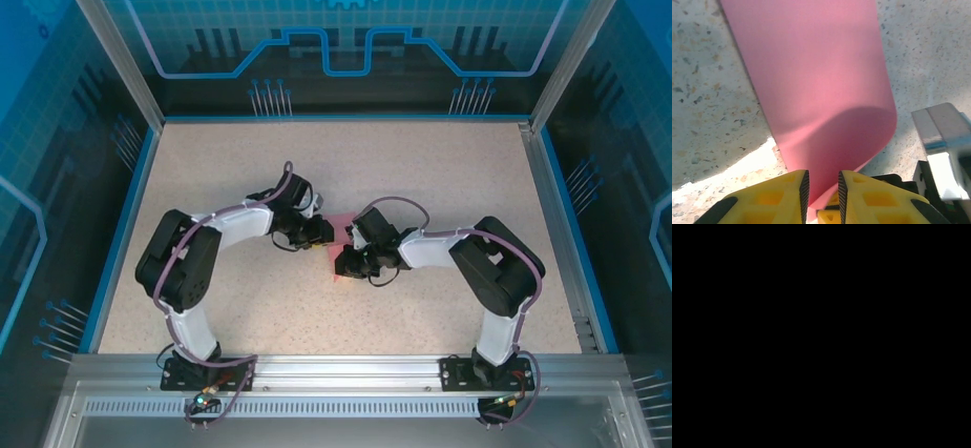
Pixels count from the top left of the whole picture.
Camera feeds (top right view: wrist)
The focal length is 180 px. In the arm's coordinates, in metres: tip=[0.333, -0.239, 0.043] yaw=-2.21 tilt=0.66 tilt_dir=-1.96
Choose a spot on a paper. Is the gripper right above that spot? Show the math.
Paper: pixel (817, 84)
Going straight down, the gripper lands at: (792, 151)
Offset right in the picture ≈ 0.020 m
Offset up in the picture ≈ 0.042 m
Picture right, in the arm's axes = (cos(yaw), sin(yaw)) = (cos(-2.21), sin(-2.21)) = (-0.597, -0.803)
Picture up, in the arm's axes = (-sin(yaw), cos(yaw)) = (0.803, -0.597)
Move = offset right * picture right + offset up * picture up = 0.020 * (-0.597, -0.803) + 0.042 * (0.803, -0.597) = (0.022, -0.041) m
Target = tip + move = (0.333, -0.239) + (0.022, -0.041) = (0.355, -0.280) m
Distance to move = sqrt(0.022^2 + (-0.041)^2) = 0.047 m
Lined up (within 0.02 m)? 0.047 >= 0.02, so no
